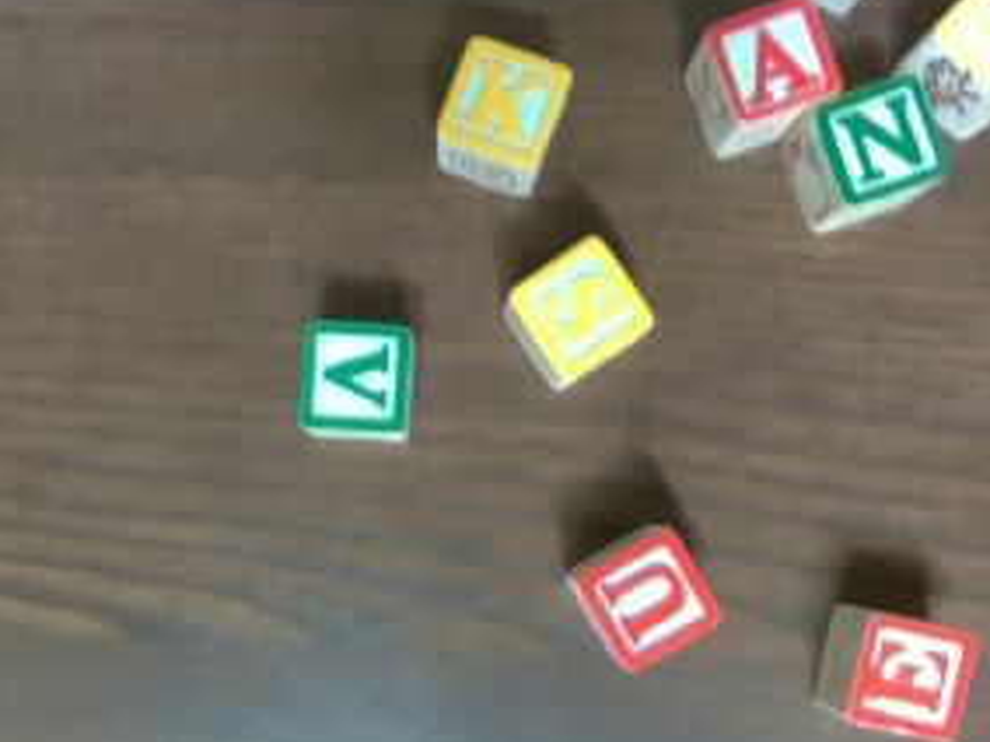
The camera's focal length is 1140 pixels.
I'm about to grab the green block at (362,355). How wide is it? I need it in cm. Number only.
3.0
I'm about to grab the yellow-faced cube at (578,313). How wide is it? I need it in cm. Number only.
3.3
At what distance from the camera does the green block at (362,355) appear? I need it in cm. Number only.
31.8
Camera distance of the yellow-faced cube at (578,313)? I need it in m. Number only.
0.313
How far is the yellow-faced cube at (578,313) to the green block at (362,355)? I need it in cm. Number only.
6.1
